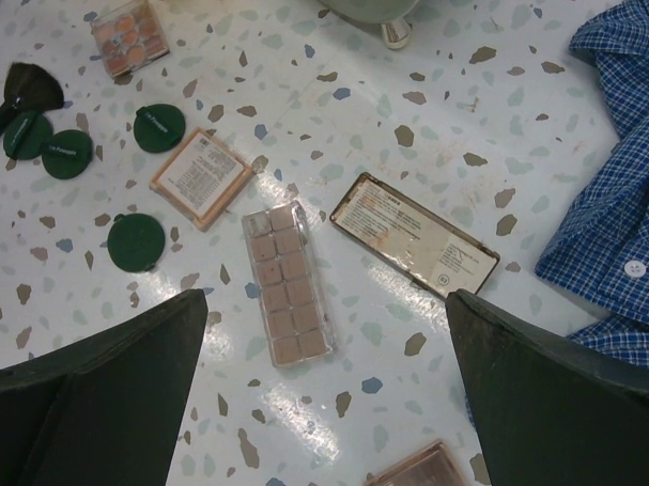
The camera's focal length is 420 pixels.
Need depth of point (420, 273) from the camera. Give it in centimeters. 32.4 centimeters or so.
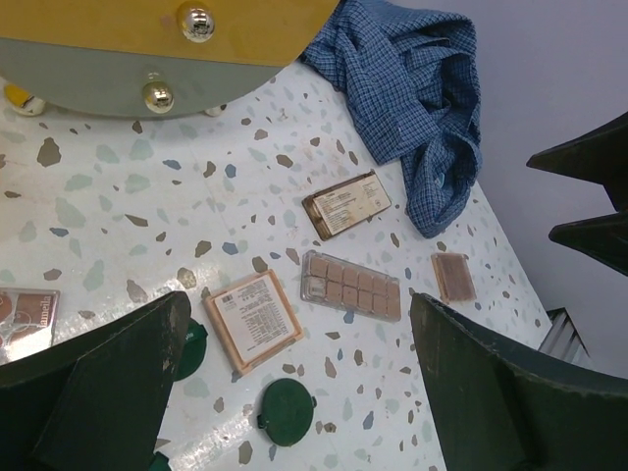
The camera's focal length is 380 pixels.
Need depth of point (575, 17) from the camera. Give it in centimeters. 57.8 centimeters or so.
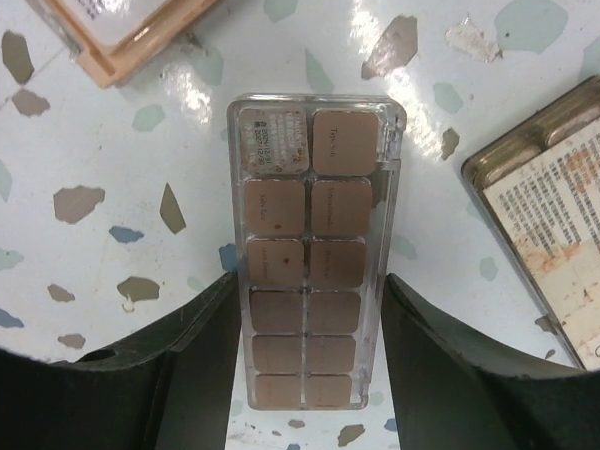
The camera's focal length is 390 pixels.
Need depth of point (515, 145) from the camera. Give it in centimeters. 12.0 centimeters or so.
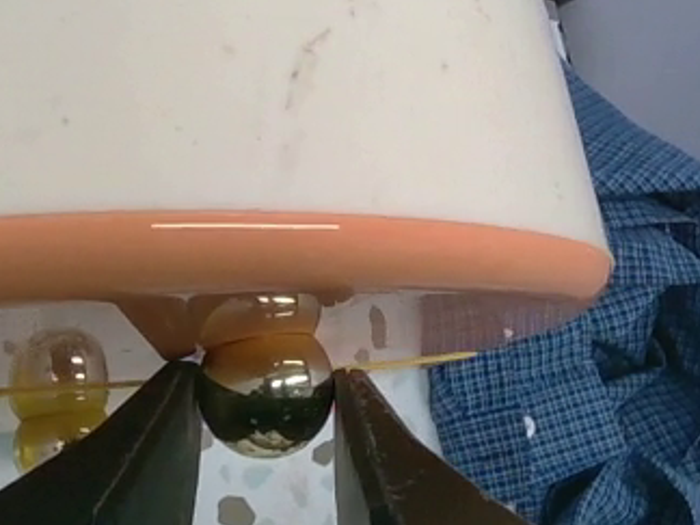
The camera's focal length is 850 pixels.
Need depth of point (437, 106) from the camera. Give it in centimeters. 11.2 centimeters or so.
